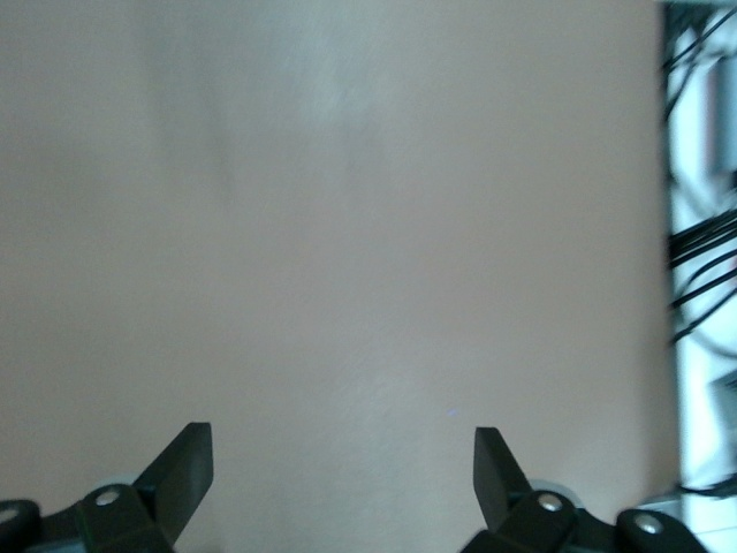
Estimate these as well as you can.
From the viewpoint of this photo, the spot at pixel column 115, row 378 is 14.2 inches away.
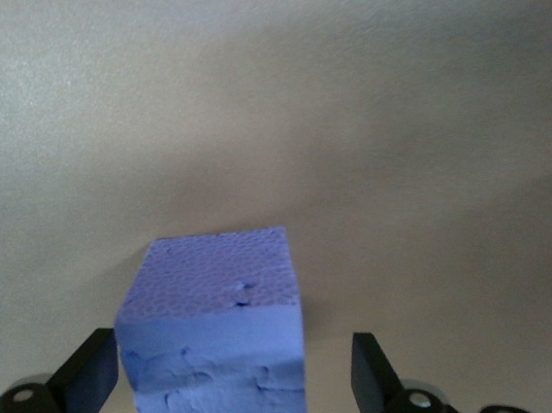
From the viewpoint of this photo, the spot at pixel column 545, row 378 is 8.7 inches away.
